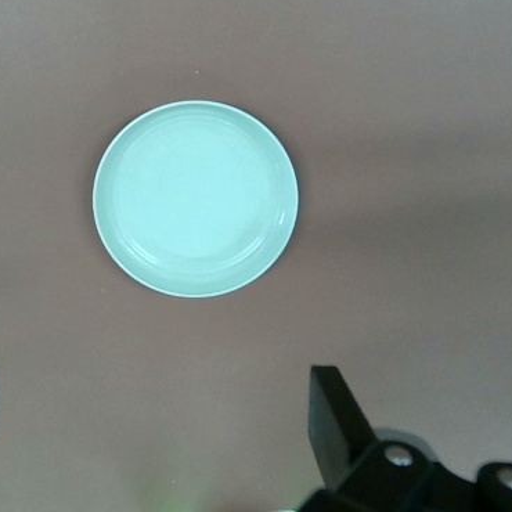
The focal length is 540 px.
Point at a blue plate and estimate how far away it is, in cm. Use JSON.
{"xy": [194, 183], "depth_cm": 53.3}
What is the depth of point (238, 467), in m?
0.629
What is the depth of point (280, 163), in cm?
52.4
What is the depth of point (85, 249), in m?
0.556
